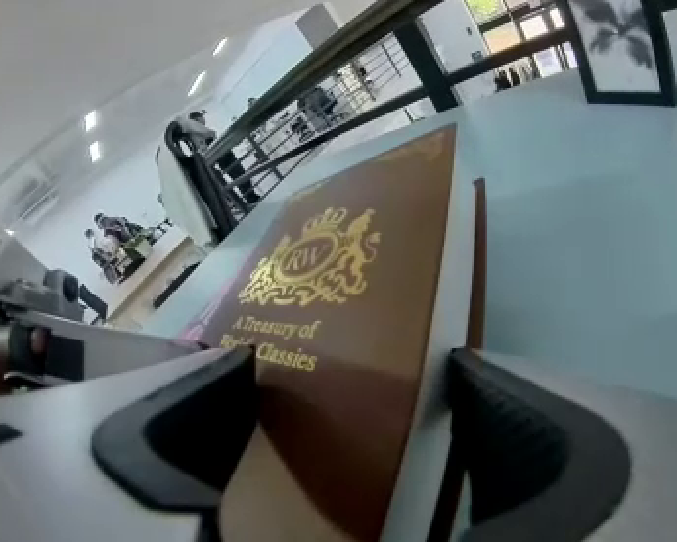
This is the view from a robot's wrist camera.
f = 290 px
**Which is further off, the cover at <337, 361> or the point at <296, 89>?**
the point at <296, 89>

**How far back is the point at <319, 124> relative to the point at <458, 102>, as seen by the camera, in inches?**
roughly 143.7 inches

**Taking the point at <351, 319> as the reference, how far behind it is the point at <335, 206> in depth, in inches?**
roughly 1.2 inches

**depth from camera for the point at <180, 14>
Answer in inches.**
roughly 97.5 inches

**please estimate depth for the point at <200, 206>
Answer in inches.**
roughly 40.8 inches

